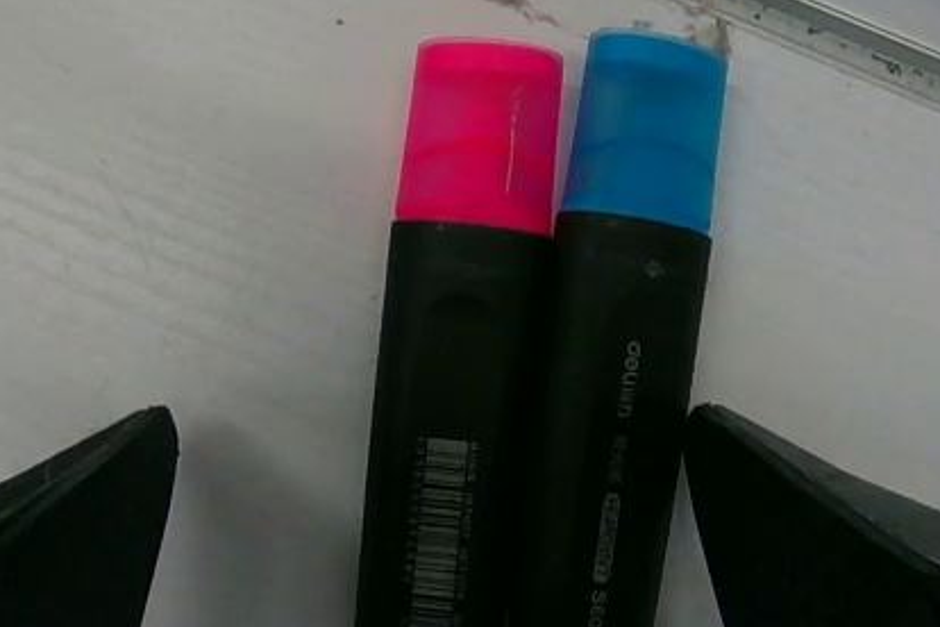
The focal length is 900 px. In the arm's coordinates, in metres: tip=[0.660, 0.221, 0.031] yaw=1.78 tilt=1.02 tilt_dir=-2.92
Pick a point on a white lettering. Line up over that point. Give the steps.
White lettering: pixel (627, 378)
Spot straight below the gripper: (427, 385)
Gap right in the image ≈ 0.032 m
Gap up in the image ≈ 0.001 m
Image right, in the arm's axes = (cos(yaw), sin(yaw)) = (cos(1.78), sin(1.78)) = (-0.208, 0.978)
Image up, in the arm's axes = (-sin(yaw), cos(yaw)) = (-0.978, -0.208)
Move = gap right · image right + gap up · image up = 0.032 · (-0.208, 0.978) + 0.001 · (-0.978, -0.208) = (-0.008, 0.031) m
New position = tip + move = (0.660, 0.221) + (-0.008, 0.031) = (0.652, 0.252) m
Distance to move = √((-0.008)² + 0.031²) = 0.032 m
Lined up before the move (within 0.02 m)? 0.032 ≥ 0.02, so no
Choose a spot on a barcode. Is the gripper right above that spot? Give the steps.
Barcode: pixel (430, 550)
Spot straight below the gripper: (427, 385)
Gap right in the image ≈ 0.000 m
Gap up in the image ≈ -0.027 m
Image right, in the arm's axes = (cos(yaw), sin(yaw)) = (cos(1.78), sin(1.78)) = (-0.208, 0.978)
Image up, in the arm's axes = (-sin(yaw), cos(yaw)) = (-0.978, -0.208)
Move = gap right · image right + gap up · image up = 0.000 · (-0.208, 0.978) + (-0.027) · (-0.978, -0.208) = (0.026, 0.006) m
New position = tip + move = (0.660, 0.221) + (0.026, 0.006) = (0.686, 0.227) m
Distance to move = √(0.026² + 0.006²) = 0.027 m
Lined up (within 0.02 m)? 0.027 ≥ 0.02, so no
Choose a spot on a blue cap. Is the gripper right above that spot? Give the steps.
Blue cap: pixel (648, 126)
Spot straight below the gripper: (427, 385)
Gap right in the image ≈ 0.037 m
Gap up in the image ≈ 0.043 m
Image right, in the arm's axes = (cos(yaw), sin(yaw)) = (cos(1.78), sin(1.78)) = (-0.208, 0.978)
Image up, in the arm's axes = (-sin(yaw), cos(yaw)) = (-0.978, -0.208)
Move = gap right · image right + gap up · image up = 0.037 · (-0.208, 0.978) + 0.043 · (-0.978, -0.208) = (-0.050, 0.027) m
New position = tip + move = (0.660, 0.221) + (-0.050, 0.027) = (0.610, 0.248) m
Distance to move = √((-0.050)² + 0.027²) = 0.057 m
Lined up (within 0.02 m)? 0.057 ≥ 0.02, so no
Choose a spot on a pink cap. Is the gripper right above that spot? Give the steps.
Pink cap: pixel (484, 130)
Spot straight below the gripper: (427, 385)
Gap right in the image ≈ 0.010 m
Gap up in the image ≈ 0.042 m
Image right, in the arm's axes = (cos(yaw), sin(yaw)) = (cos(1.78), sin(1.78)) = (-0.208, 0.978)
Image up, in the arm's axes = (-sin(yaw), cos(yaw)) = (-0.978, -0.208)
Move = gap right · image right + gap up · image up = 0.010 · (-0.208, 0.978) + 0.042 · (-0.978, -0.208) = (-0.043, 0.001) m
New position = tip + move = (0.660, 0.221) + (-0.043, 0.001) = (0.617, 0.222) m
Distance to move = √((-0.043)² + 0.001²) = 0.043 m
Lined up (within 0.02 m)? 0.043 ≥ 0.02, so no
